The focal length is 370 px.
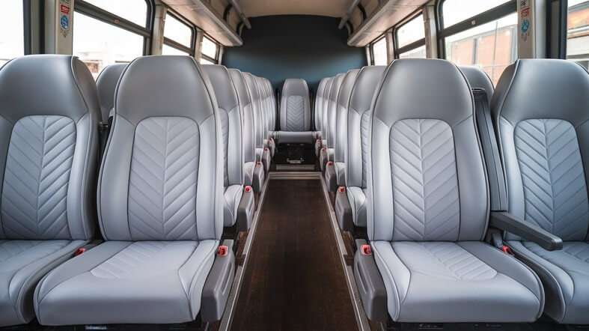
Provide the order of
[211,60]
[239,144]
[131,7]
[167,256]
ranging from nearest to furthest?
1. [167,256]
2. [239,144]
3. [131,7]
4. [211,60]

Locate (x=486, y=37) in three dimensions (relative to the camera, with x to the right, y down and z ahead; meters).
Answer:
(2.14, -1.43, 4.13)

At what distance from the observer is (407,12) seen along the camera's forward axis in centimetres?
601

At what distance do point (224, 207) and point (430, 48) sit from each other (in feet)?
15.1

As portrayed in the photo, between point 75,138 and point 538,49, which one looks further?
point 538,49

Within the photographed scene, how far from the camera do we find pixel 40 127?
1845mm

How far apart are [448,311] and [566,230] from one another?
1.01 m

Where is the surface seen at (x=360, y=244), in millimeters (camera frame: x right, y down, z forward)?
(324, 388, 1815)

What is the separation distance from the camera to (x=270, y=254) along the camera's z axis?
3.04m

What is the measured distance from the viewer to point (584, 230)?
6.09 feet

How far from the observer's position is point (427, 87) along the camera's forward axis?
1.82 meters

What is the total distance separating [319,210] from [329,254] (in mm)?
1210

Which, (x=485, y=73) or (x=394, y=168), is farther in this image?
(x=485, y=73)

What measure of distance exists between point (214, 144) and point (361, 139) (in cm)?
127

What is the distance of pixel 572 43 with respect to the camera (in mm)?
2734

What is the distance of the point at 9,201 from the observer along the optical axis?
1.81 meters

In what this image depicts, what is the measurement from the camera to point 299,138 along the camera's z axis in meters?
6.16

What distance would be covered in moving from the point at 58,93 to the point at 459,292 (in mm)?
1993

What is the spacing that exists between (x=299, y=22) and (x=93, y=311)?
385 inches

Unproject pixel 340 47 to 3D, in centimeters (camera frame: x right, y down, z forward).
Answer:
(128, -326, 1020)

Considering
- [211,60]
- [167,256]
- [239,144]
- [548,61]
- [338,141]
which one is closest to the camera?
[167,256]

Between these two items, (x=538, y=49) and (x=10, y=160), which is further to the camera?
(x=538, y=49)

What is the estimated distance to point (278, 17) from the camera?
9984 millimetres
